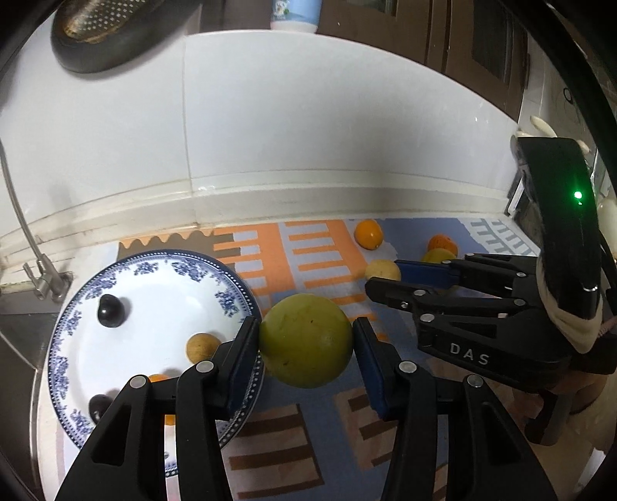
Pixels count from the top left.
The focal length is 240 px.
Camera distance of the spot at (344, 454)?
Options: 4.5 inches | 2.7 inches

4.5 inches

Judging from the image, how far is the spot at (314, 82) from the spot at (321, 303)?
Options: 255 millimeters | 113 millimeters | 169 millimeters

255 millimeters

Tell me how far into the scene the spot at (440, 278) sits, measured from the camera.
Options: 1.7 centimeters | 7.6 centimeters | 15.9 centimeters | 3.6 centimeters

15.9 centimeters

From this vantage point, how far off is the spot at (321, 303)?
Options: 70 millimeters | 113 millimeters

113 millimeters

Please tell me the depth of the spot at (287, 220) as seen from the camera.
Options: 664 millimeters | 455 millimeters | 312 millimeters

312 millimeters

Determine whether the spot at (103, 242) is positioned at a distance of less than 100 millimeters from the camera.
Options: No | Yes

No

